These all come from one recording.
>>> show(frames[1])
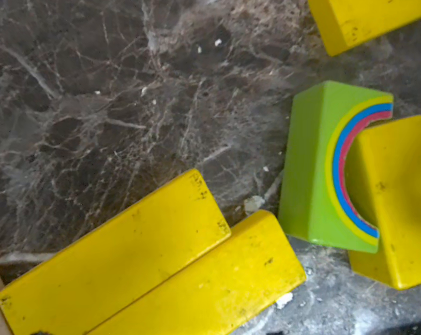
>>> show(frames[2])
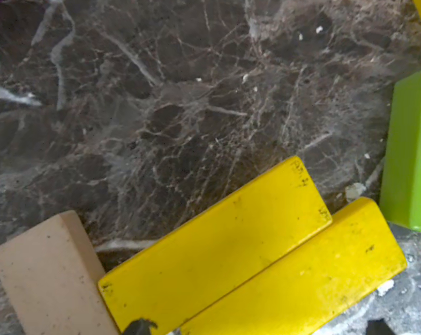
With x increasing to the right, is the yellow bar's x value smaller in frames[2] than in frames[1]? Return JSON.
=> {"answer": "no"}
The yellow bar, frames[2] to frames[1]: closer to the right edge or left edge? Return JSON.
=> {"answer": "left edge"}
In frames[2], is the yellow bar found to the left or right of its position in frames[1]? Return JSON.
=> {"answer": "right"}
